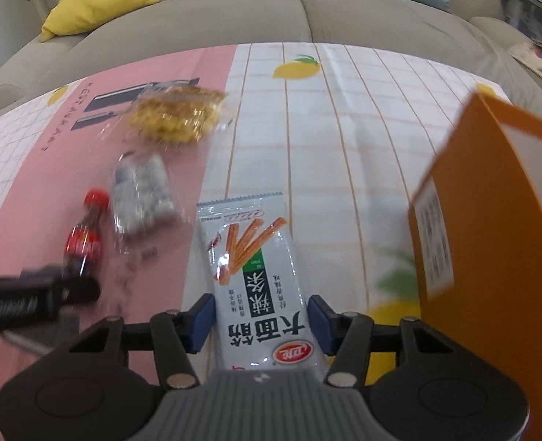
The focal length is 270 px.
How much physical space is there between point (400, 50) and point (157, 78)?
0.399 m

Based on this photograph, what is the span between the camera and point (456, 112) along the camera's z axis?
0.891ft

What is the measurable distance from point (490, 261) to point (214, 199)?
0.607ft

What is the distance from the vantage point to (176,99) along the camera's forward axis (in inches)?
9.12

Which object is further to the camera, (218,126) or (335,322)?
(218,126)

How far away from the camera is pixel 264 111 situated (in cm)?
26.4

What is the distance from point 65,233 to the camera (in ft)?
0.649

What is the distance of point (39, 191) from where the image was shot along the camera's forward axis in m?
0.229

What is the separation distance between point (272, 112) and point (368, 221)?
0.147 metres

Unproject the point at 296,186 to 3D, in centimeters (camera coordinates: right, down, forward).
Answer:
(2.0, -2.6, 21.1)

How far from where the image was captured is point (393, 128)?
0.812ft

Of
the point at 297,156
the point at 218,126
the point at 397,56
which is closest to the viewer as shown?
the point at 297,156

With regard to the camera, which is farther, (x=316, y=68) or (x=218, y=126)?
(x=316, y=68)

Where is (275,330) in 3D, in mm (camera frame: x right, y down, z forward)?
(3, 55, 131)

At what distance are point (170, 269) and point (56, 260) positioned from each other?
118mm

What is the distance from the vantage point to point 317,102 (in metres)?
0.271

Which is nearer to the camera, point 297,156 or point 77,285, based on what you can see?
point 77,285

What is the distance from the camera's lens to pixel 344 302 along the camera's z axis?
0.163 meters

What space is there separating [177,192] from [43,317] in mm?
143

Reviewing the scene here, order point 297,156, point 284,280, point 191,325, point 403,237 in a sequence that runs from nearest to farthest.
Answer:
point 191,325, point 284,280, point 403,237, point 297,156

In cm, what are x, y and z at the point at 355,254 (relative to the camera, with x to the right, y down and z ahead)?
(5.7, 2.2, 18.0)

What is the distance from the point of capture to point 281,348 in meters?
0.127

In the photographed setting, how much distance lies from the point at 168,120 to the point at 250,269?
154mm
